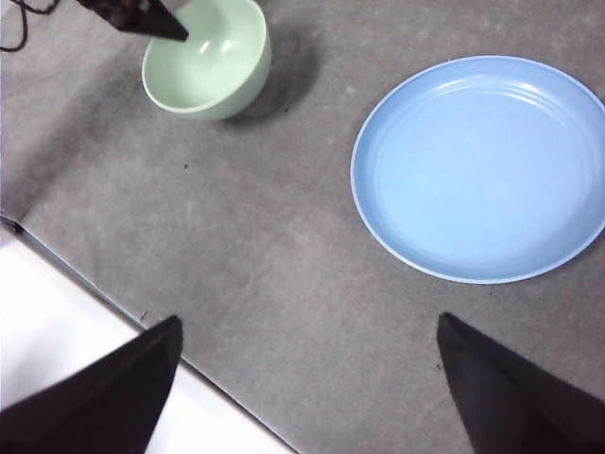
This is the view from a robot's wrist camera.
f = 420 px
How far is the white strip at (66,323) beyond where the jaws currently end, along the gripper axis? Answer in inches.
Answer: 10.2 inches
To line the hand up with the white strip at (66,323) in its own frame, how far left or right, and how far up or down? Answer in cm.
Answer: 24.3 centimeters left, then 17.3 centimeters down
